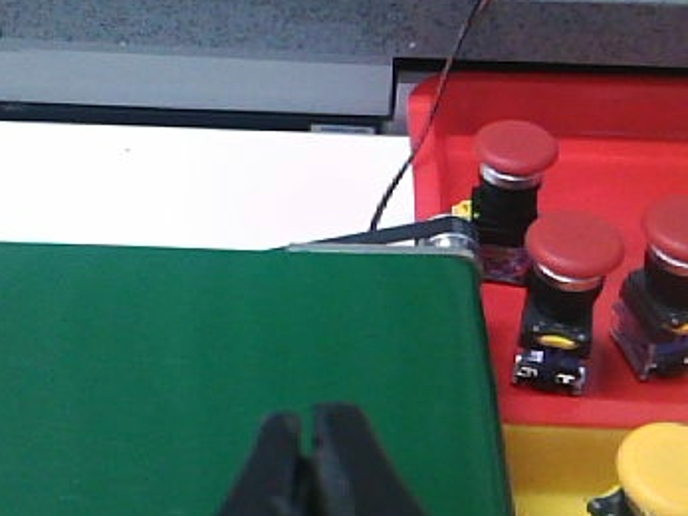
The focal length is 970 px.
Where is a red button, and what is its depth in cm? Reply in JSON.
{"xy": [570, 243], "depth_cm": 38.5}
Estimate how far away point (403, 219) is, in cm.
50.8
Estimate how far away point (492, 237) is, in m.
0.459
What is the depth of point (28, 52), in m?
0.562
